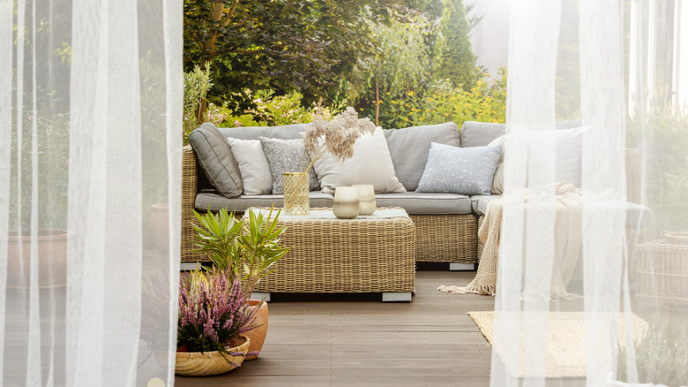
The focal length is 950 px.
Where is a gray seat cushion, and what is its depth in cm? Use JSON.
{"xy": [252, 201], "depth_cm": 485.4}
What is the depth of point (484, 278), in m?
4.415
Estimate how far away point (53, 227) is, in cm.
276.0
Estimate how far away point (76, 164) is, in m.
2.741
